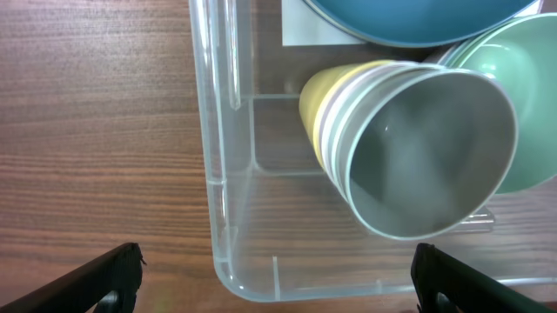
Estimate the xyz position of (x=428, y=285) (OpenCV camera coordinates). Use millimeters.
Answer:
(46, 39, 86)

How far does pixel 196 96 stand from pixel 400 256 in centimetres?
27.4

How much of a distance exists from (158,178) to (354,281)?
24.2 cm

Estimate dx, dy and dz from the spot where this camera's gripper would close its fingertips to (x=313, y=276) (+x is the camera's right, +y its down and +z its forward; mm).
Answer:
(41, 100, 222)

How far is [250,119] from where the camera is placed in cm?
25.4

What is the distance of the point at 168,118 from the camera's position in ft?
0.82

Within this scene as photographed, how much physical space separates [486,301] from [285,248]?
253mm

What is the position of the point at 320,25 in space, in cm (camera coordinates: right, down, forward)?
(3.4, -10.6, 22.7)

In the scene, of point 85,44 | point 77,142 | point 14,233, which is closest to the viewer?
point 85,44

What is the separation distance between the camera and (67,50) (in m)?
0.23

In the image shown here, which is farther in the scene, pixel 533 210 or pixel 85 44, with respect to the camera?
pixel 533 210

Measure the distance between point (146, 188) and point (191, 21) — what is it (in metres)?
0.16

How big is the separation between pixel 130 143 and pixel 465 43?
272 millimetres

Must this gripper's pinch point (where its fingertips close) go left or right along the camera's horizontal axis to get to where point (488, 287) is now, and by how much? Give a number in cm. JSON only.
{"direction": "right", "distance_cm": 4.9}

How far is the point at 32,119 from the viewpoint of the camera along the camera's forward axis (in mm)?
245

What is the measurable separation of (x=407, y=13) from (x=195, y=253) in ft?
0.97

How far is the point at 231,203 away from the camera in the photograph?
282 millimetres

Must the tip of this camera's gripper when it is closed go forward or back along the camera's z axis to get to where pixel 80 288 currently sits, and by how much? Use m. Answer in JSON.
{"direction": "back", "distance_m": 0.028}

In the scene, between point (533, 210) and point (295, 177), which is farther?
point (533, 210)

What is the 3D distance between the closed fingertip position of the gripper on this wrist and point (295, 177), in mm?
182

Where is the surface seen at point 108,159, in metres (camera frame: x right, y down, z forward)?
(-0.158, 0.002, 0.261)

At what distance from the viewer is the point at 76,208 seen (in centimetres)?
27.7

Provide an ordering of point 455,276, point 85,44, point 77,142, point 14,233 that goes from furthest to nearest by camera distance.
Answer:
point 14,233 → point 77,142 → point 85,44 → point 455,276

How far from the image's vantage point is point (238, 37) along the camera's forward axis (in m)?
0.23

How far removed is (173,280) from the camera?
31.2 centimetres

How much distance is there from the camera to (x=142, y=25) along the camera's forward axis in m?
0.22
